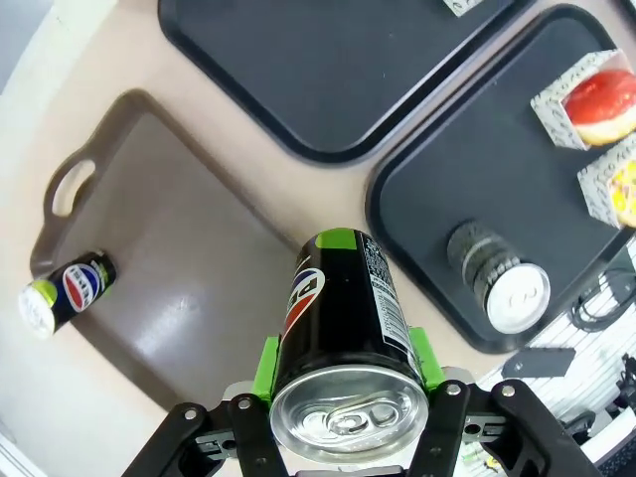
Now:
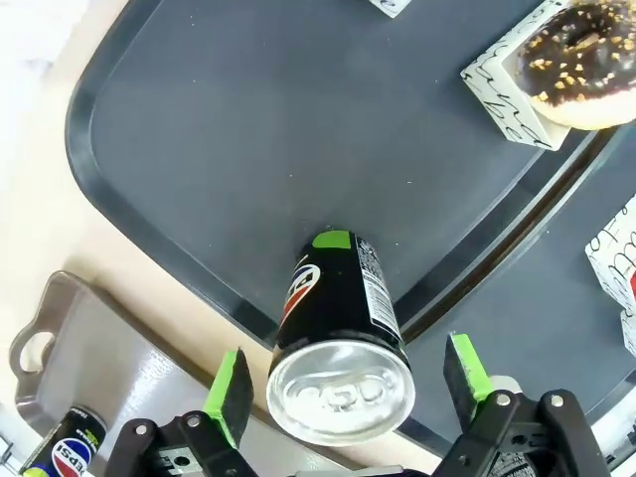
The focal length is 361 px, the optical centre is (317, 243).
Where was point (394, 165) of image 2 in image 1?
[381, 23]
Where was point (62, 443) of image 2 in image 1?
[75, 267]
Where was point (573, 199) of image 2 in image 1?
[514, 61]
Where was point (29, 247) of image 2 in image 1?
[95, 89]
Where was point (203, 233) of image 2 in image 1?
[247, 63]
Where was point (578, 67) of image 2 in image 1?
out of view
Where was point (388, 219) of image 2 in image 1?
[377, 57]
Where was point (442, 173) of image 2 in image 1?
[414, 31]
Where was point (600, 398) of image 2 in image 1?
[576, 271]
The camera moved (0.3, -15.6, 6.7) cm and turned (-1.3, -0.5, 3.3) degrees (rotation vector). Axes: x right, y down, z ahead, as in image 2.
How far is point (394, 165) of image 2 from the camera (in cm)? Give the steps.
Same point in image 1: (381, 23)
Lens distortion: too large to triangulate
Depth ≈ 19.9 cm
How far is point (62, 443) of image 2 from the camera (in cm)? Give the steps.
Same point in image 1: (75, 267)
Lens distortion: too large to triangulate
Depth ≈ 23.6 cm
